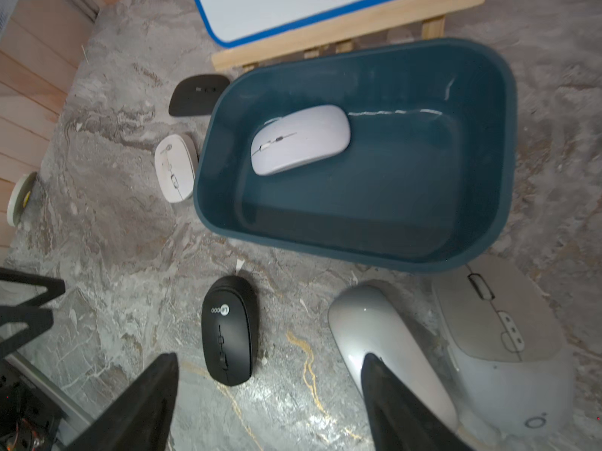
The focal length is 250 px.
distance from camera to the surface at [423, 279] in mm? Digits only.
229
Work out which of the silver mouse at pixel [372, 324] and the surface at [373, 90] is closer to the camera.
silver mouse at pixel [372, 324]
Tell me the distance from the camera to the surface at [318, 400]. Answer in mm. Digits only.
231
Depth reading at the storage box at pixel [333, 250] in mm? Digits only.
191
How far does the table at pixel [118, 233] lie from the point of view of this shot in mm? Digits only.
357
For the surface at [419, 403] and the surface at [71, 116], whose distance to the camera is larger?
surface at [71, 116]
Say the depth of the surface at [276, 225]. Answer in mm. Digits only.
276
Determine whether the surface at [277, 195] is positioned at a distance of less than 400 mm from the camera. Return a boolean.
True
